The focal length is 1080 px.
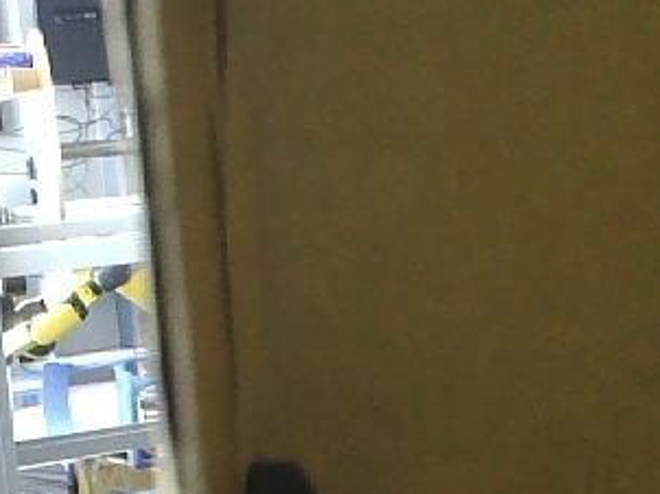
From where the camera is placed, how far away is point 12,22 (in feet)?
19.936

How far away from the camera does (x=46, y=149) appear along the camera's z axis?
5.358m

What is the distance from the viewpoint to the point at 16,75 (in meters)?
5.343

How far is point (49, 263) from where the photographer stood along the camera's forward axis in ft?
6.293
